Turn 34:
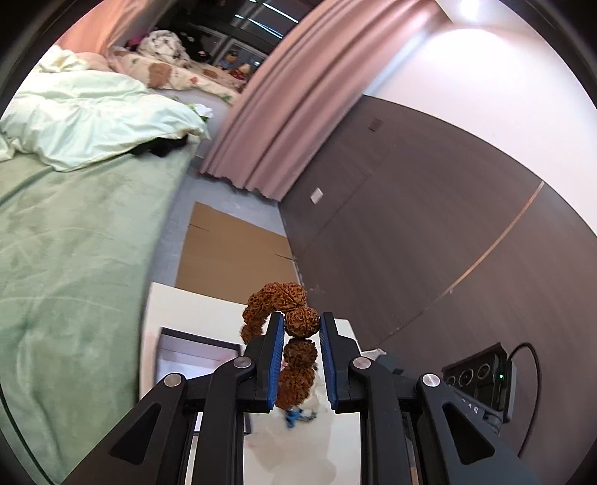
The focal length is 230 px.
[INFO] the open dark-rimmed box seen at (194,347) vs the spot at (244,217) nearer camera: open dark-rimmed box seen at (194,347)
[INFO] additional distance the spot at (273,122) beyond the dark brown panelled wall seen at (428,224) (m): 0.54
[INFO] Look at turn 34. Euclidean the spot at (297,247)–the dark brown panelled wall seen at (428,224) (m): 0.88
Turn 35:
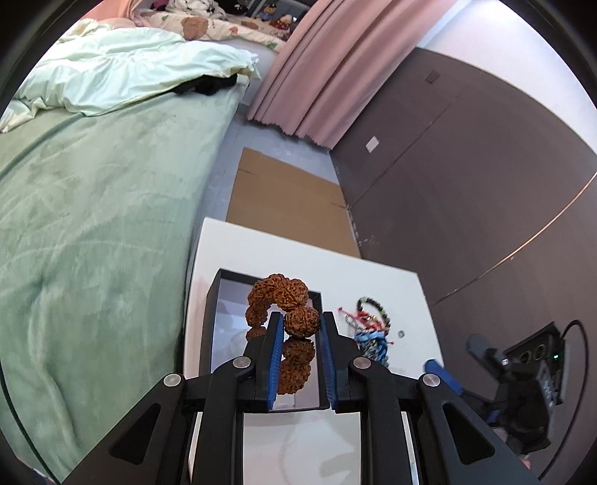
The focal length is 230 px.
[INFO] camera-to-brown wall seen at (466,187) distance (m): 0.70
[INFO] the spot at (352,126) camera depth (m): 1.50
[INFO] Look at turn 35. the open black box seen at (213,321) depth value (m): 0.16
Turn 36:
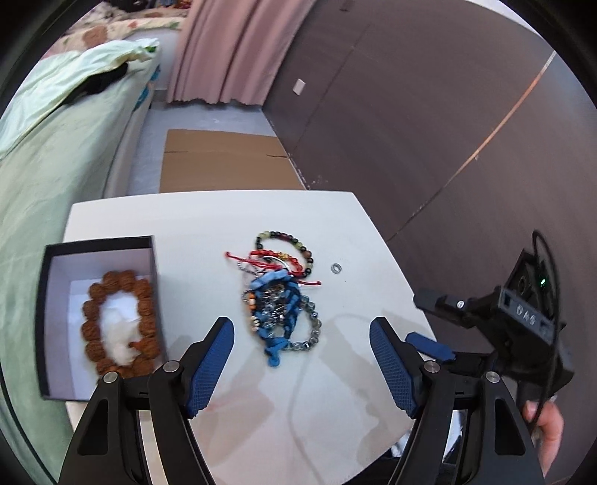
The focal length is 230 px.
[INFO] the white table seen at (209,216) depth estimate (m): 0.25
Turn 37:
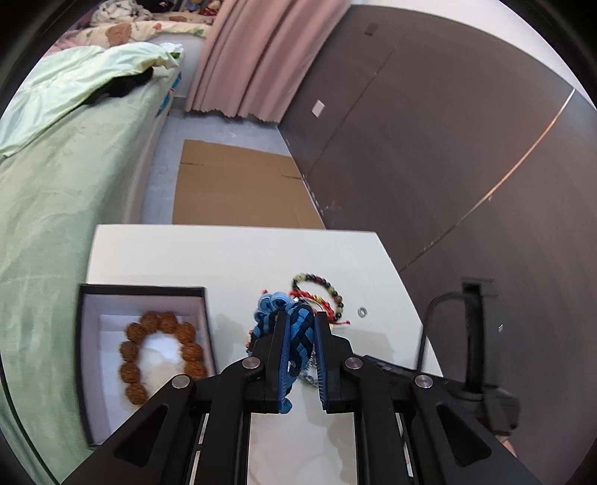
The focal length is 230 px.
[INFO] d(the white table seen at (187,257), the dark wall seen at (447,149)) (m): 0.78
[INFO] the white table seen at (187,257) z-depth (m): 0.23
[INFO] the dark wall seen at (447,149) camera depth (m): 0.57
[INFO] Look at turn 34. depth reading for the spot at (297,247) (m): 1.51
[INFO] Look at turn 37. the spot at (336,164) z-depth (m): 1.04
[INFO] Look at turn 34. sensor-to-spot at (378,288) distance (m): 0.93
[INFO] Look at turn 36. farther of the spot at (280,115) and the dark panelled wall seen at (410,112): spot at (280,115)
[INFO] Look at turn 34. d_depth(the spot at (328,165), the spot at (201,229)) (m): 0.34
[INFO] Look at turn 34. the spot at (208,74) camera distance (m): 1.52
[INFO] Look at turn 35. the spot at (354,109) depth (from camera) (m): 1.35
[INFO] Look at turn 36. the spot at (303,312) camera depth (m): 0.24
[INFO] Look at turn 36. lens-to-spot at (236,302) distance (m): 0.21
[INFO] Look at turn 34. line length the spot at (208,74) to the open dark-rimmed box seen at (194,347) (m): 2.37
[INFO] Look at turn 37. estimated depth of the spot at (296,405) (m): 0.19
